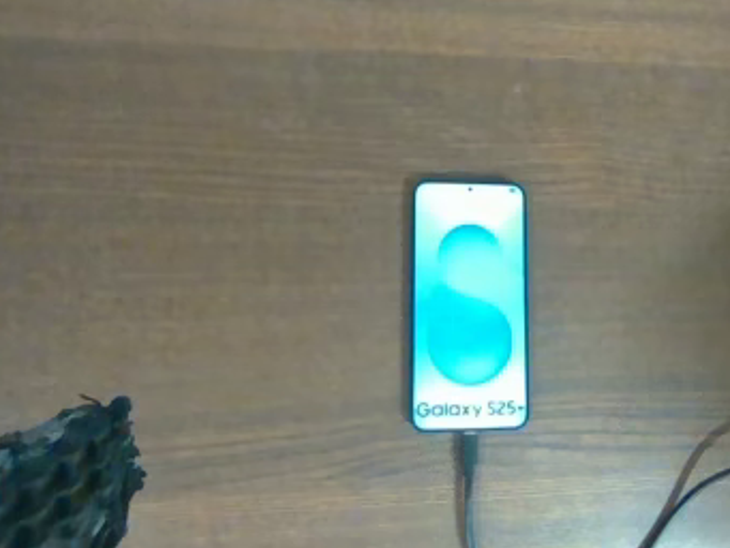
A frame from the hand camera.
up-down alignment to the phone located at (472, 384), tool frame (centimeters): down: 22
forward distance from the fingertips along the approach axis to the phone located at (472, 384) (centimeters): 27
